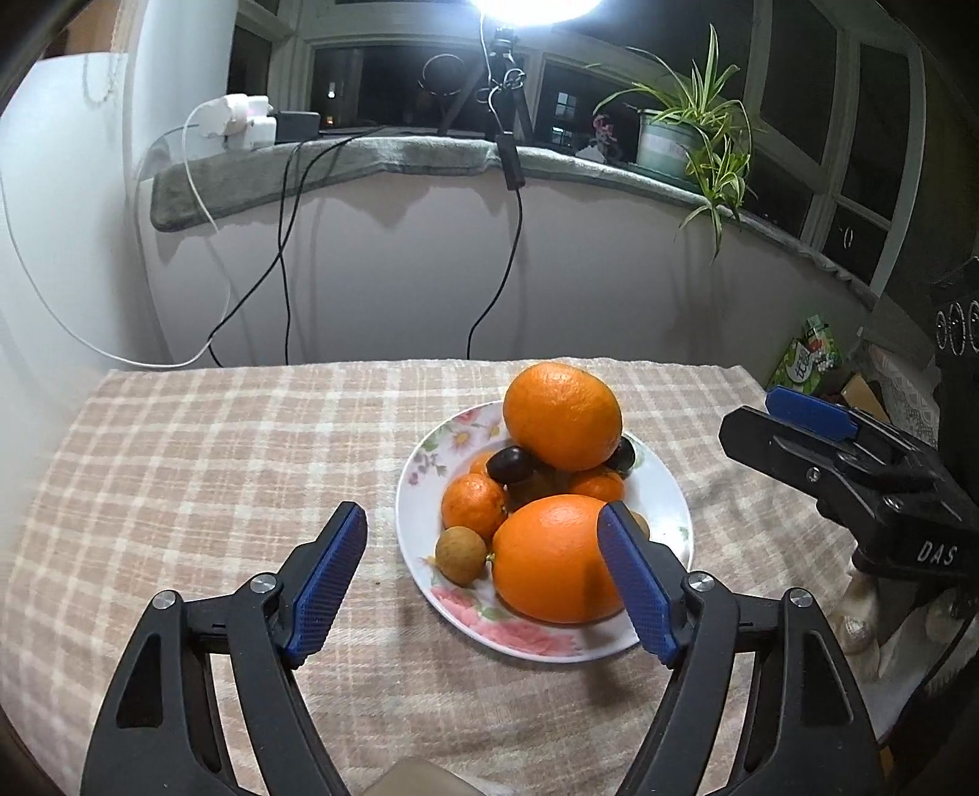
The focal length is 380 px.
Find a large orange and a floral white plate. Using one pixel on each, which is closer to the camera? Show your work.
Large orange: at (562, 413), depth: about 19.6 cm
Floral white plate: at (477, 429), depth: about 25.0 cm
Compare the depths: 19.6 < 25.0
Closer: large orange
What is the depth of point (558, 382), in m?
0.203
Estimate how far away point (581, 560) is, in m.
0.148
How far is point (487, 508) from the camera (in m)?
0.189
